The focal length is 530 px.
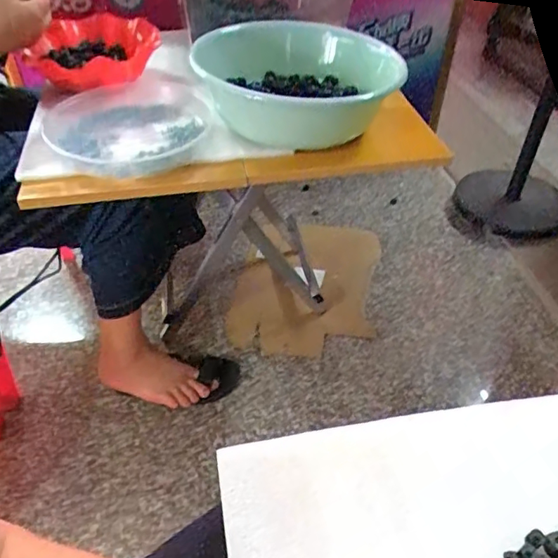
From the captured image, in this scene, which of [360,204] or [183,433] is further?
[360,204]

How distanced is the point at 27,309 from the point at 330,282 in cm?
77.5

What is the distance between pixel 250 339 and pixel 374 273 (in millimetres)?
413

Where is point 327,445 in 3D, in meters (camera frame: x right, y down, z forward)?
(0.035, 0.123, 0.388)

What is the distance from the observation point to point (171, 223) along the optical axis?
0.993m

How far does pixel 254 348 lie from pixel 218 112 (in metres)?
0.558

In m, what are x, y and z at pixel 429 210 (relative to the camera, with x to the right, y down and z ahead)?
(0.484, -0.220, 1.691)

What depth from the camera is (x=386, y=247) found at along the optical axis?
1514mm

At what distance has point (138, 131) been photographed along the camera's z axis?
0.885m

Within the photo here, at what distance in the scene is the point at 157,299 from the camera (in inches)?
51.28

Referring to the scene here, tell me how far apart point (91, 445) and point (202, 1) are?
899 millimetres

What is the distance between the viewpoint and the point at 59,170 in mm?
764

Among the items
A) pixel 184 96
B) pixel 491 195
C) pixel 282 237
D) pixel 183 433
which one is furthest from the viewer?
pixel 491 195

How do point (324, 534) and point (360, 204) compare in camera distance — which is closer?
point (324, 534)

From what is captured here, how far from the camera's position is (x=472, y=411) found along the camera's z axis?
41.0 cm

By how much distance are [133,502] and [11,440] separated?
29.6 cm

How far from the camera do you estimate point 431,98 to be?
1724 millimetres

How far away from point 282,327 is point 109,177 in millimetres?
650

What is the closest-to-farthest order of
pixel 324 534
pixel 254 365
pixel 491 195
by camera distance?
1. pixel 324 534
2. pixel 254 365
3. pixel 491 195

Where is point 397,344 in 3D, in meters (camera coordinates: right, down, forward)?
(0.272, 0.149, 1.211)

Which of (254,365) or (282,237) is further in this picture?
(282,237)

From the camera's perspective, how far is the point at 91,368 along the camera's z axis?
1.150m

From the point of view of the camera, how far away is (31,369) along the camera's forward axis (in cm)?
114.9
